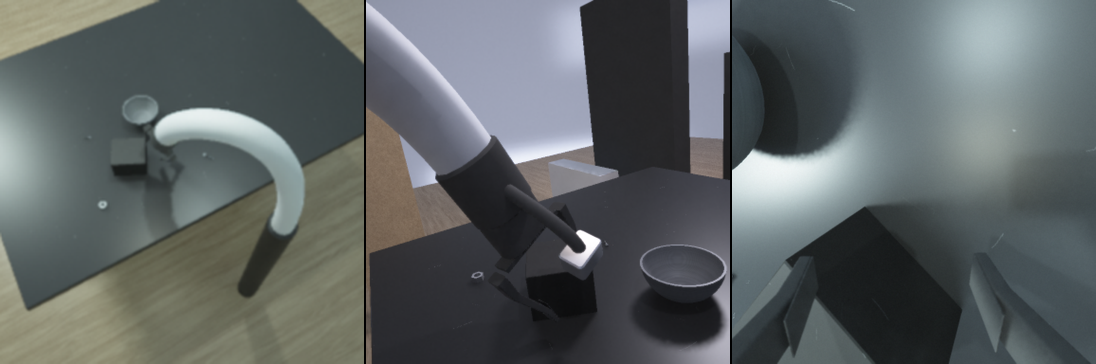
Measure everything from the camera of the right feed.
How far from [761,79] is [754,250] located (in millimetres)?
154

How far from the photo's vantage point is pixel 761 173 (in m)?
0.203

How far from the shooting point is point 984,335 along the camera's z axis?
0.170 m

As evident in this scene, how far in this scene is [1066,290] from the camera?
0.145 m

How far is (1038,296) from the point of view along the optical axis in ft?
0.495

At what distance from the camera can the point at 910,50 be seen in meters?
0.139

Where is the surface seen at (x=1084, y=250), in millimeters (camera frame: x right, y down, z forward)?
(85, 35, 136)

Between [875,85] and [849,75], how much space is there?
19 millimetres

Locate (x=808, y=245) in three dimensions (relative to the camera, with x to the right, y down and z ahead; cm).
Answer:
(-5.2, 3.1, 12.5)

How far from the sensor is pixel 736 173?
0.214 metres

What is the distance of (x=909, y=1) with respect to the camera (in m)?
0.133

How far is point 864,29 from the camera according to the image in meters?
0.144

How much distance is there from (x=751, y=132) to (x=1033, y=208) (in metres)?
0.169

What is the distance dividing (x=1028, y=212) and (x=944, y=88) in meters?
0.078

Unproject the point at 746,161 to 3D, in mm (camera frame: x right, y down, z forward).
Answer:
(-140, -17, 206)

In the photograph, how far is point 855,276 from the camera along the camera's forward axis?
0.131 meters
